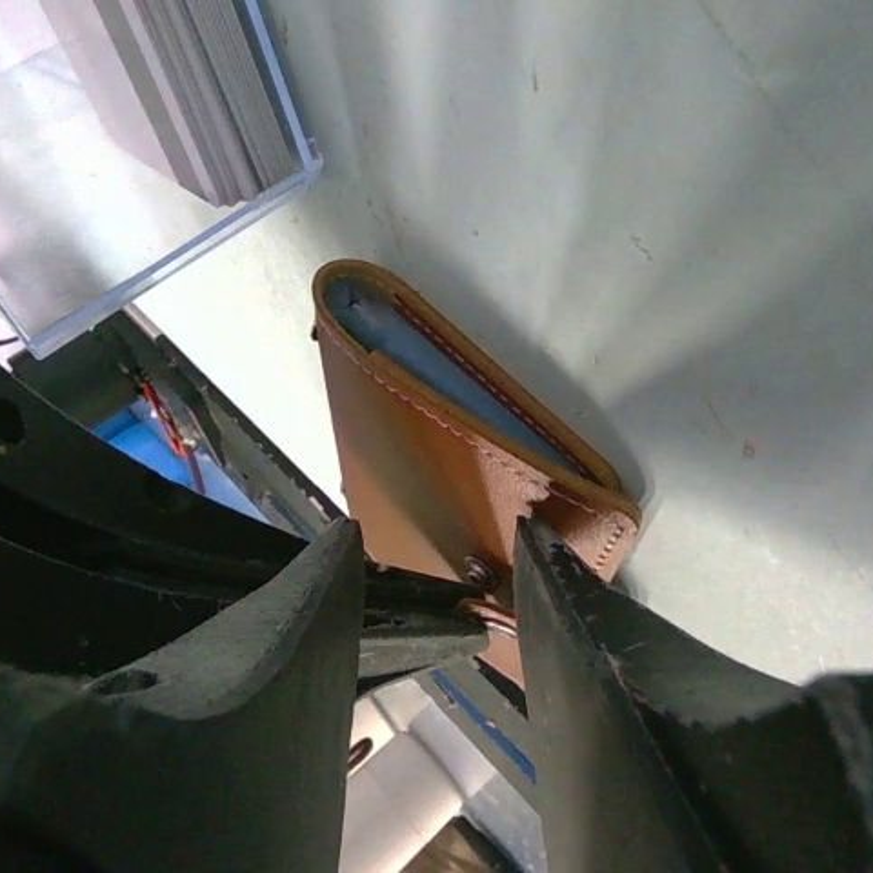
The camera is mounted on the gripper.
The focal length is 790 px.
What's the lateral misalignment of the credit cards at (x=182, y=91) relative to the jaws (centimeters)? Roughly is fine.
left 4 centimeters
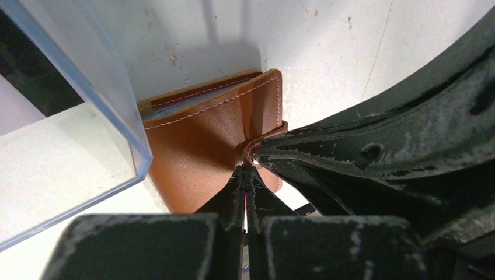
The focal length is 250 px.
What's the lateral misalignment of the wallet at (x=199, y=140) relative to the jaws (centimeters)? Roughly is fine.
left 2 centimeters
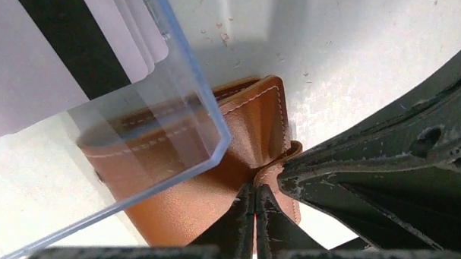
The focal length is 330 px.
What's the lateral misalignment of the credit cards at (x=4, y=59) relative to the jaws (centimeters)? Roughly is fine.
left 6 centimeters
